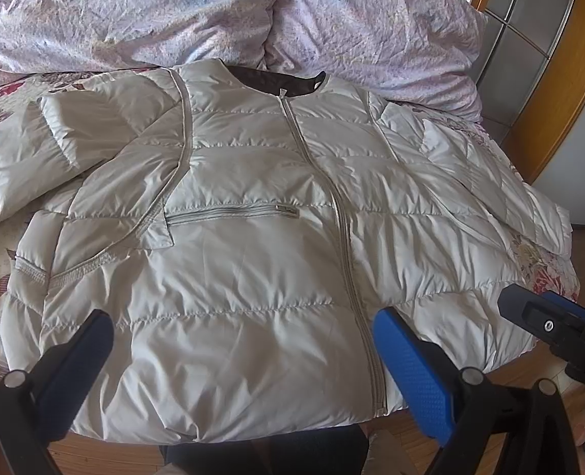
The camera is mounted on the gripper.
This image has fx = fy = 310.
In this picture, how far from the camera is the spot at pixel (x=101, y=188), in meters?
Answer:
0.258 m
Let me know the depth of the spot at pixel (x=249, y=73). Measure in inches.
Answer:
18.8 in
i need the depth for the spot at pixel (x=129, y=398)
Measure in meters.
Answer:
0.167 m
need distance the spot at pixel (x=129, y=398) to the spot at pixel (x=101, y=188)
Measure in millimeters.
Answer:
198 mm
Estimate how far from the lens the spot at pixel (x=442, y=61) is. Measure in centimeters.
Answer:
58.7 cm
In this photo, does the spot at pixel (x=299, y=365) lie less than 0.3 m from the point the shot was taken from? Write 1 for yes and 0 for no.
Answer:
1
